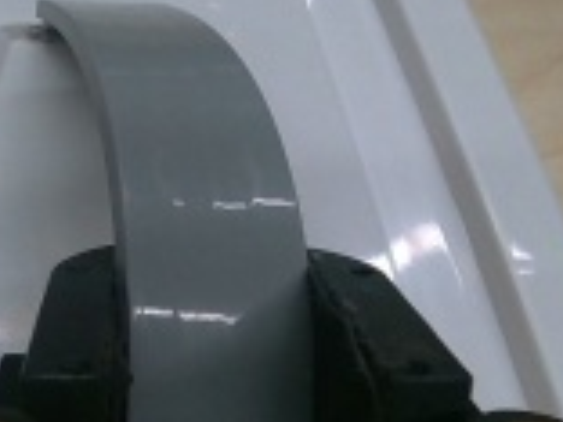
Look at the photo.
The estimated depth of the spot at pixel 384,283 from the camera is 9.4 centimeters.
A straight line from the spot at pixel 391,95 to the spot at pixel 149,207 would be 9.5 centimeters long.
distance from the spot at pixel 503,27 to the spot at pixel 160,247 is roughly 13.7 centimeters
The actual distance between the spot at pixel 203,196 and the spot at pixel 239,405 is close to 2.4 centimeters.
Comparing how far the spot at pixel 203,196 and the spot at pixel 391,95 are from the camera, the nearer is the spot at pixel 203,196.
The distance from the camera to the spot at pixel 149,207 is 8.9 centimeters.
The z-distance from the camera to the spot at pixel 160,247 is 8.7 centimeters.
